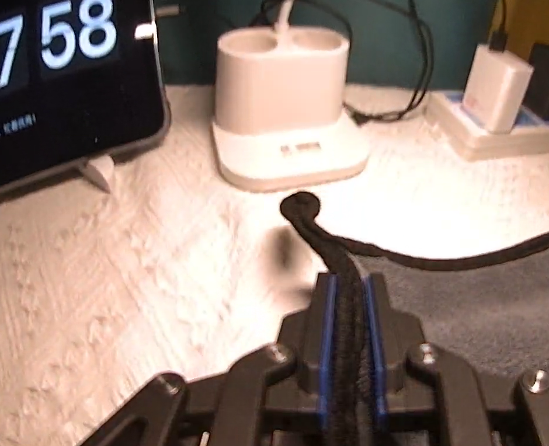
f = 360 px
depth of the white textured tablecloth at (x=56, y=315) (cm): 15.5
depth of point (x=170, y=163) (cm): 23.7
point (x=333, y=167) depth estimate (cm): 22.4
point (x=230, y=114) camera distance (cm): 23.4
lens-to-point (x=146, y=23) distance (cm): 20.9
